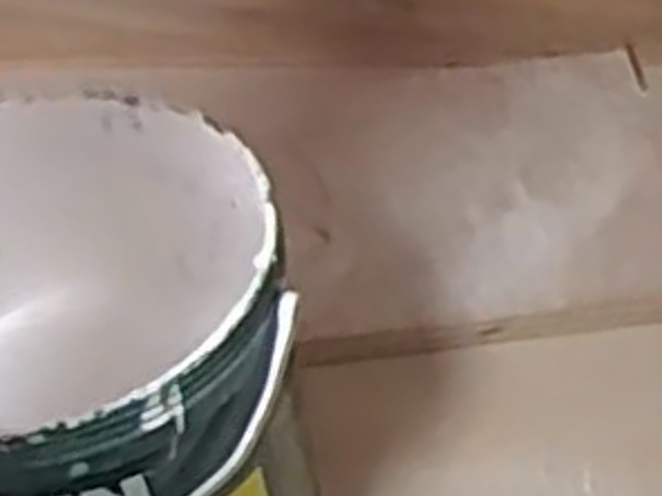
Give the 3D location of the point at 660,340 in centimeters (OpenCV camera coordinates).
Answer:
(16.3, 4.6, 69.2)

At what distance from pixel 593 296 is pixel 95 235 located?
25.4 centimetres

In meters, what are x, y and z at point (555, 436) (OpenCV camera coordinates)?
(0.107, 0.090, 0.665)

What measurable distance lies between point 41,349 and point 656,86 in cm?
38.3

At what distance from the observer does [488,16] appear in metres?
0.83

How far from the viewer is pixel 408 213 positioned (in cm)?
74.5

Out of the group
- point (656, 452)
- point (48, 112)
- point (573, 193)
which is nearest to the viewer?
point (48, 112)

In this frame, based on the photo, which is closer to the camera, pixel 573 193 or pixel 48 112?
pixel 48 112

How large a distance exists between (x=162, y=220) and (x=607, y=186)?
0.863 feet

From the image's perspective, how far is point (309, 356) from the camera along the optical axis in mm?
699

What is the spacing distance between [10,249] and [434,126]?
0.928 ft

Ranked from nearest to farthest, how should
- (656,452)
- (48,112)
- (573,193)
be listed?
(48,112)
(656,452)
(573,193)

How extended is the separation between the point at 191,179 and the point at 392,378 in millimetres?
181

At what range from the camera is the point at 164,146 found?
0.57m

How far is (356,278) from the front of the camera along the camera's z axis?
0.70 m

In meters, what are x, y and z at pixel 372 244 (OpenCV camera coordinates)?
(0.021, -0.001, 0.725)

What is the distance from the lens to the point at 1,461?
1.513 ft

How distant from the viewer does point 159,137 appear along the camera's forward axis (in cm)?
56.8

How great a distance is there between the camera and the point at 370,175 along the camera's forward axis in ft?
2.54

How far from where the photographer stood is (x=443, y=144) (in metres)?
0.78

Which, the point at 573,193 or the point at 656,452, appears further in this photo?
the point at 573,193

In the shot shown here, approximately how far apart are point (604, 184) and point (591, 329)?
0.09 metres
